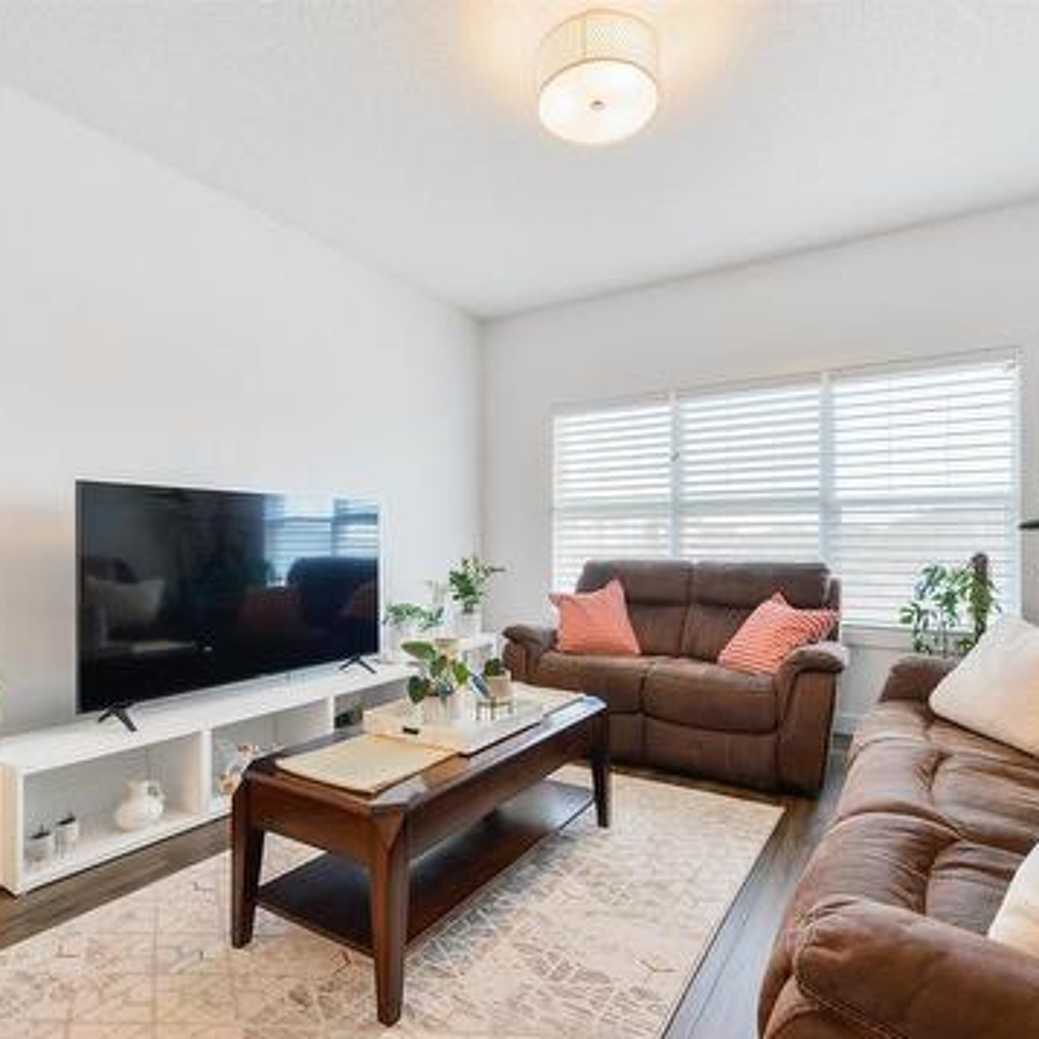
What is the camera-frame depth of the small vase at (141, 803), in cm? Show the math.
Opposite edges: (136, 780), (136, 830)
True size across the view ~ 17.9 cm
Apparent size = 830 - 780 = 50 px
Focal length ~ 700 px
Depth = focal length * true size / apparent size = 700 * 17.9 / 50 = 250.6 cm
